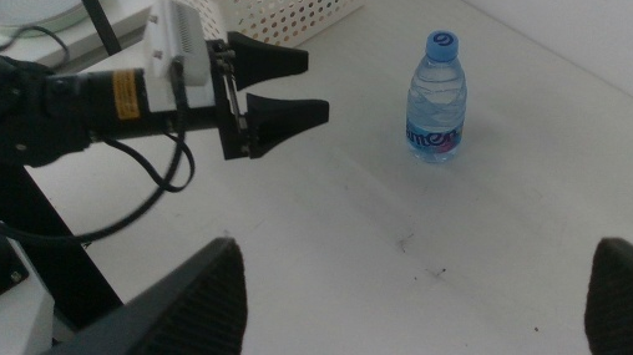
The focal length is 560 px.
1. The bottle or the blue cap @ (441, 41): which is more compact in the real world?
A) the blue cap
B) the bottle
A)
2. Centring the bottle horizontally in the frame: does it need to travel right or left?
A) right
B) left
B)
